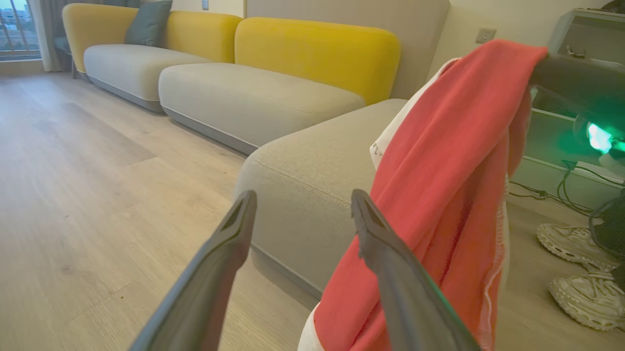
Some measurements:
How far into the scene is the point at (188, 155), counting from the camera? Use millimeters.

1202 mm

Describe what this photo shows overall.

A low view across a room shows a long sofa with pale grey seats and yellow backrests. Two gripper fingers reach in from the bottom, next to a red and white cloth hanging on the right. Behind the cloth there are some cables, a green light and a pair of light-coloured shoes.

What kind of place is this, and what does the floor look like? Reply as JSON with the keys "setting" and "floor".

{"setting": "living room or lounge area", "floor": "light wood-look planks"}

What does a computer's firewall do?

Filters network traffic to block unwanted connections

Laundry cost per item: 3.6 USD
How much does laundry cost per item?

Laundry costs 3.6 USD per item.

